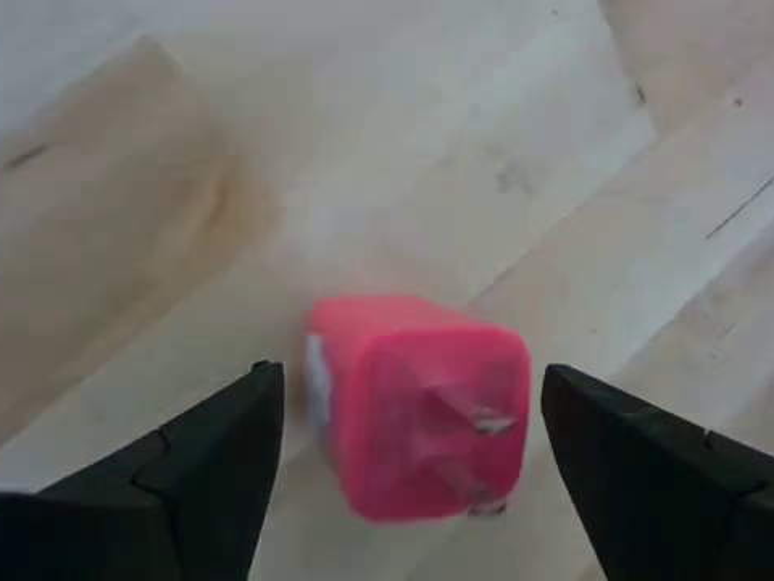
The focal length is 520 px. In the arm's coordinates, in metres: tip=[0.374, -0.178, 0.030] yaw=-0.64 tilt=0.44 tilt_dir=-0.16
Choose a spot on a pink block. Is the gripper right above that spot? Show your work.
Pink block: at (416, 368)
Where the gripper would land: (417, 385)
Offset right in the image ≈ -0.009 m
Offset up in the image ≈ 0.010 m
Image right, in the arm's axes = (cos(yaw), sin(yaw)) = (cos(-0.64), sin(-0.64)) = (0.802, -0.597)
Image up, in the arm's axes = (-sin(yaw), cos(yaw)) = (0.597, 0.802)
Move = offset right × image right + offset up × image up = -0.009 × (0.802, -0.597) + 0.010 × (0.597, 0.802) = (-0.001, 0.013) m
Target = tip + move = (0.374, -0.178) + (-0.001, 0.013) = (0.373, -0.165) m
Length of the move = √((-0.001)² + 0.013²) = 0.013 m
Lined up (within 0.02 m)? 0.013 < 0.02, so yes
